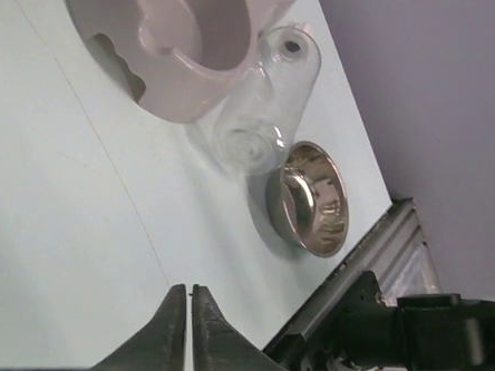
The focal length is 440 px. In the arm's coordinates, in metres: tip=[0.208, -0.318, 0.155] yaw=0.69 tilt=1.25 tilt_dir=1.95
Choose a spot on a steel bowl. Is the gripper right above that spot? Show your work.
Steel bowl: pixel (312, 199)
Spot straight below the gripper: (22, 320)
Gap right in the image: about 0.297 m
Gap up in the image: about 0.143 m
Image right, in the arm's axes = (cos(yaw), sin(yaw)) = (cos(0.69), sin(0.69)) = (0.771, 0.637)
Image up, in the arm's axes = (-sin(yaw), cos(yaw)) = (-0.637, 0.771)
Move = gap right * image right + gap up * image up = 0.297 * (0.771, 0.637) + 0.143 * (-0.637, 0.771) = (0.138, 0.299) m
New position = tip + move = (0.208, -0.318) + (0.138, 0.299) = (0.346, -0.019) m
Distance to move = sqrt(0.138^2 + 0.299^2) = 0.329 m
Lined up (within 0.02 m)? 0.329 >= 0.02, so no
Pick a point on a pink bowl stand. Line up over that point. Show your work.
Pink bowl stand: pixel (191, 40)
Spot straight below the gripper: (22, 320)
Gap right in the image: about 0.125 m
Gap up in the image: about 0.255 m
Image right, in the arm's axes = (cos(yaw), sin(yaw)) = (cos(0.69), sin(0.69)) = (0.771, 0.637)
Image up, in the arm's axes = (-sin(yaw), cos(yaw)) = (-0.637, 0.771)
Move = gap right * image right + gap up * image up = 0.125 * (0.771, 0.637) + 0.255 * (-0.637, 0.771) = (-0.066, 0.276) m
New position = tip + move = (0.208, -0.318) + (-0.066, 0.276) = (0.142, -0.042) m
Distance to move = sqrt((-0.066)^2 + 0.276^2) = 0.284 m
Lined up before the move (within 0.02 m)? 0.284 >= 0.02, so no
